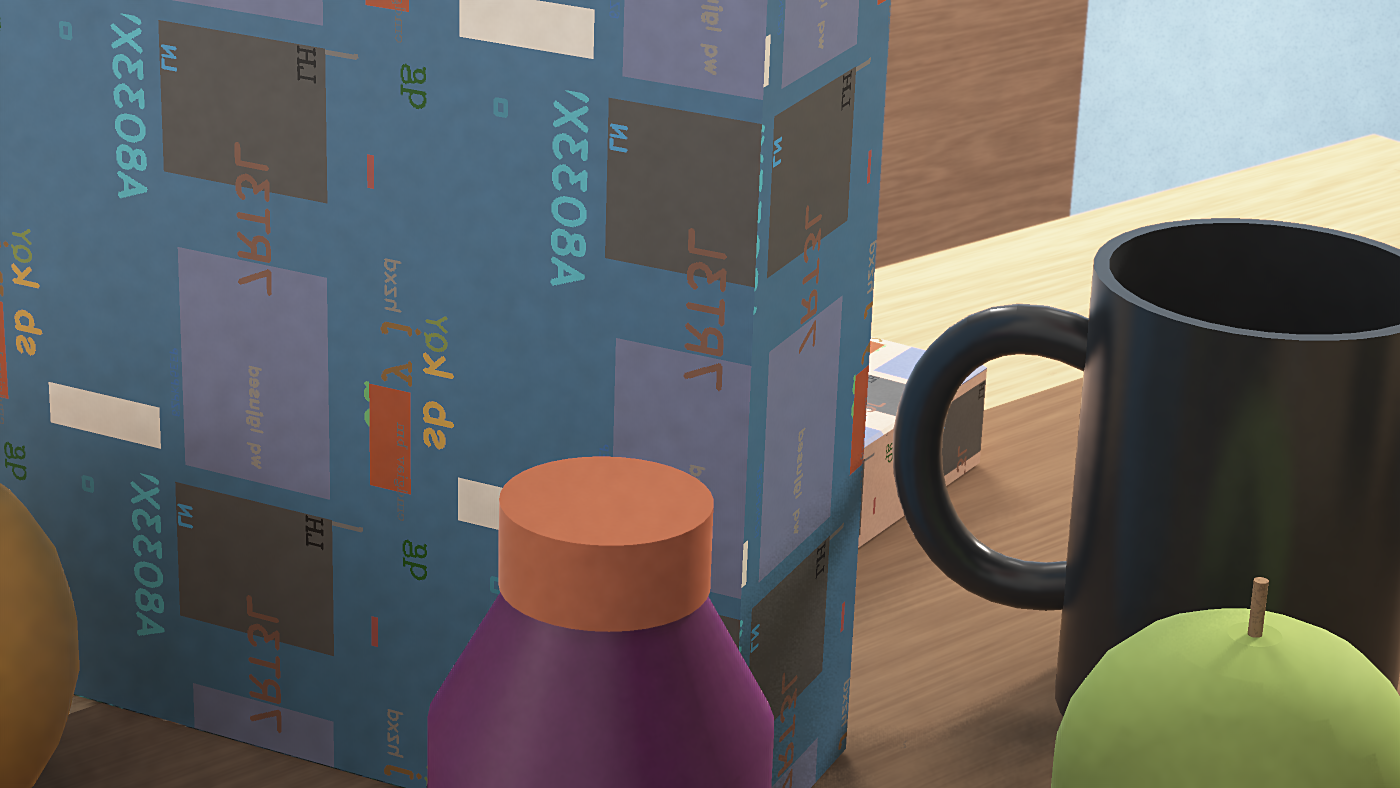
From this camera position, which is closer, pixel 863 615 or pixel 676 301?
pixel 676 301

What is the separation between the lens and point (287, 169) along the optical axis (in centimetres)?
52.1

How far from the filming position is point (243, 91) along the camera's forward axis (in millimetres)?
520

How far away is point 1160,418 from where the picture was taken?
0.549 meters

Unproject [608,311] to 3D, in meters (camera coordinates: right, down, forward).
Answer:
(-0.016, -0.014, 0.502)

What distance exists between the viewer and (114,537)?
0.568 m

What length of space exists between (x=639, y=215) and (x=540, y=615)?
0.107 meters

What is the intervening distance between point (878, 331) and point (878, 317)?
1.1 cm

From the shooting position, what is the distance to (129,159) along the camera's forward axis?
0.536 m

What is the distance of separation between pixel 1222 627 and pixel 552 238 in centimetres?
13.2

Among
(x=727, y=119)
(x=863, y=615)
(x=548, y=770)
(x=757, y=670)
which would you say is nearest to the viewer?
(x=548, y=770)

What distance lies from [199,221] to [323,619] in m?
0.078

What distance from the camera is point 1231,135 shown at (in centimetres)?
381.4

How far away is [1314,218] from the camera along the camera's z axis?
89.2 centimetres

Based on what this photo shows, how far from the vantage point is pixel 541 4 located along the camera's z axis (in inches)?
19.20

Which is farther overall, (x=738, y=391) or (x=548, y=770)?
(x=738, y=391)

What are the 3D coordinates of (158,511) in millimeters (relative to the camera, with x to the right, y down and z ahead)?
(-103, 22, 561)
